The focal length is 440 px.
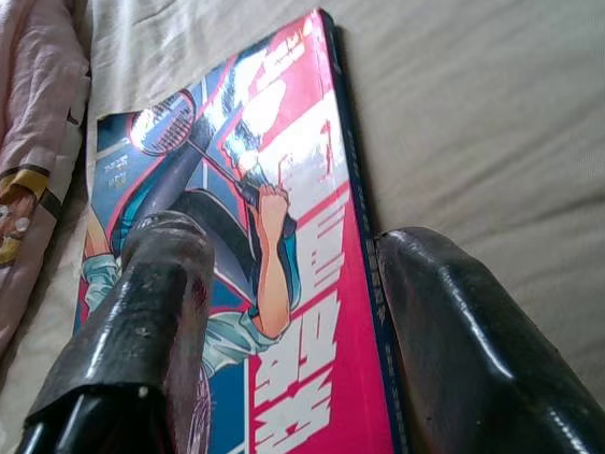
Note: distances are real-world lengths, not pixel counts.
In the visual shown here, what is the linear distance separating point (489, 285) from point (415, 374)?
33 mm

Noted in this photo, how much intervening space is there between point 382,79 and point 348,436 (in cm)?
13.4

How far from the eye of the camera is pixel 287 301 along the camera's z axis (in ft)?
0.518

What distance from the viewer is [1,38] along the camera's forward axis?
30.4cm

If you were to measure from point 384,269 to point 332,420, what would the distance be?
0.056 meters

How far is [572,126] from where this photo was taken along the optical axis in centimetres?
12.9

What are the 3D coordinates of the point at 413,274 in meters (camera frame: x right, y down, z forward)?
(0.022, 0.009, 0.085)

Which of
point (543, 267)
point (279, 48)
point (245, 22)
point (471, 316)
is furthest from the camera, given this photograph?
point (245, 22)

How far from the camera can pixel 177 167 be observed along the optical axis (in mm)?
216

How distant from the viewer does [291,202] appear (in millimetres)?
172

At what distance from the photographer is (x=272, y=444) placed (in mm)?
142

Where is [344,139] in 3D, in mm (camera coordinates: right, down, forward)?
(16, -34, 169)

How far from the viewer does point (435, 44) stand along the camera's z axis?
16.8 cm

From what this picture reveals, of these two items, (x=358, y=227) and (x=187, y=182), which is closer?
(x=358, y=227)

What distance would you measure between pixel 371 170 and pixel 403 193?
18mm

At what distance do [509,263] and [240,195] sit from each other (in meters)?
0.110

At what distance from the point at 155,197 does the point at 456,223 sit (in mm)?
147

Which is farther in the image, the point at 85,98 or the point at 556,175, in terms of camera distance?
the point at 85,98

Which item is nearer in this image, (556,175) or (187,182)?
(556,175)

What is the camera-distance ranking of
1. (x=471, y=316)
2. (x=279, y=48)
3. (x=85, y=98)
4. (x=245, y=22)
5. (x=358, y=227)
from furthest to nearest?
(x=85, y=98) → (x=245, y=22) → (x=279, y=48) → (x=358, y=227) → (x=471, y=316)

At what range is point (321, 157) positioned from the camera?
17.2 centimetres

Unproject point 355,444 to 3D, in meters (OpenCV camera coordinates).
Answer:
(0.016, 0.066, 0.128)

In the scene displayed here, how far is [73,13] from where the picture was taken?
370 mm
